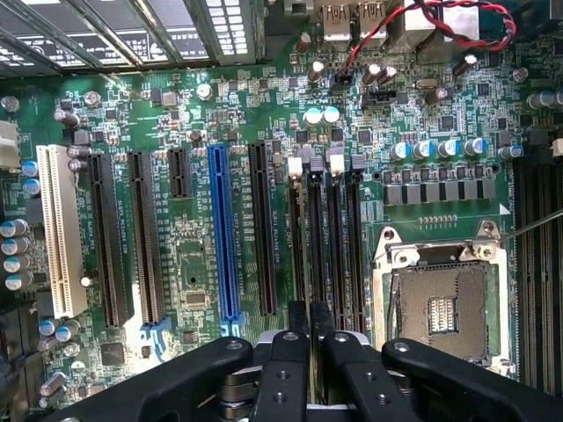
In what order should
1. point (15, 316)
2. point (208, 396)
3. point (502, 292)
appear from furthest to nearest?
1. point (502, 292)
2. point (15, 316)
3. point (208, 396)

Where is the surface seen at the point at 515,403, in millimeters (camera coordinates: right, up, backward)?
(51, -41, -74)

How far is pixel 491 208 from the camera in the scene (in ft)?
0.628

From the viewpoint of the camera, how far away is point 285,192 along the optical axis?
0.188 metres

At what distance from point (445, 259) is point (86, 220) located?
197 mm

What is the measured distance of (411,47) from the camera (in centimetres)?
17.9

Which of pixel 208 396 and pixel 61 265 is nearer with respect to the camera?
pixel 208 396

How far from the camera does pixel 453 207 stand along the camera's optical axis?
19.1 centimetres

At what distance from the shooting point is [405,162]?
0.188 m

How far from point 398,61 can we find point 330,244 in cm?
10.6

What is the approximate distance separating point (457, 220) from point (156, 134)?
0.561ft

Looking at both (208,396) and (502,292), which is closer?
(208,396)

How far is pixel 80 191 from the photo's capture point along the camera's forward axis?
18.3 centimetres

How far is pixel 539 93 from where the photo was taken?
18.5 centimetres

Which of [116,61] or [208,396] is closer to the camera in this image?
[208,396]

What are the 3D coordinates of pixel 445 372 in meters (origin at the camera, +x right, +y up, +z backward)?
(0.042, -0.040, -0.088)

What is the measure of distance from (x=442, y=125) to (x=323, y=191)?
0.247 ft

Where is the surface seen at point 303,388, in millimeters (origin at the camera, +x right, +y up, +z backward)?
(5, -40, -80)

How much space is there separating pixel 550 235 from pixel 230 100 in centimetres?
19.3

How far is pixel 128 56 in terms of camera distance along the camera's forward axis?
0.168m

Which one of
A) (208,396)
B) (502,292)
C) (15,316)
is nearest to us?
(208,396)

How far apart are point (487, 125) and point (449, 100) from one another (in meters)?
0.025

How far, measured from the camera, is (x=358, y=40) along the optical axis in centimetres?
17.9
